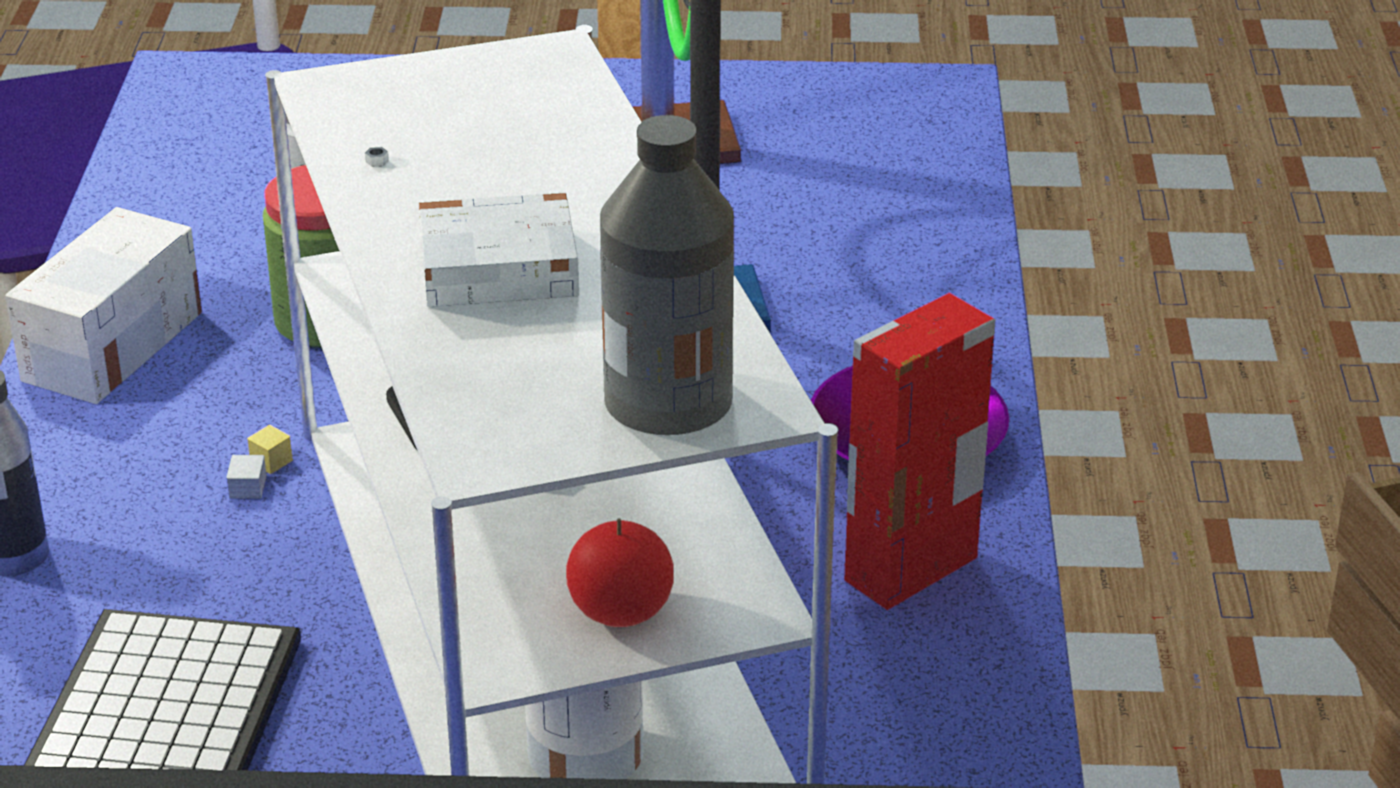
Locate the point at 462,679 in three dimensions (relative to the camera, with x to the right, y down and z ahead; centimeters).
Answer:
(-12.6, 15.2, 142.1)

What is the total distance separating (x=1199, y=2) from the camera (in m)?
4.505

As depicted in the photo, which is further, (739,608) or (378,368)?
(378,368)

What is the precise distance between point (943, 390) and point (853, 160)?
576 millimetres

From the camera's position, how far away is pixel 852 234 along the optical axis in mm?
2113

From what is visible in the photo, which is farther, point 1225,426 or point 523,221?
point 1225,426

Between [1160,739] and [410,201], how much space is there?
1.657m

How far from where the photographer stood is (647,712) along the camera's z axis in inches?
64.76

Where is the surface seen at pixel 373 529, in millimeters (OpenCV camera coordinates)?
(-219, 91, 1794)

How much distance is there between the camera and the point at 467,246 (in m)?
1.506

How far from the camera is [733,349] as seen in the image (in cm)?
146.7

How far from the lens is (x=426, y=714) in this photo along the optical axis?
1.643 meters

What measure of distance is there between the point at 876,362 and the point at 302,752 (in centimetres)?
42.2

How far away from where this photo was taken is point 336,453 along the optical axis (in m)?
1.864

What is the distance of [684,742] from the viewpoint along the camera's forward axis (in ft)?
5.324

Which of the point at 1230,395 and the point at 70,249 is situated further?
the point at 1230,395

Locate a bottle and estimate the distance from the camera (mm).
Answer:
(667, 288), 1349 mm

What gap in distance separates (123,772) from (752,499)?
0.947m
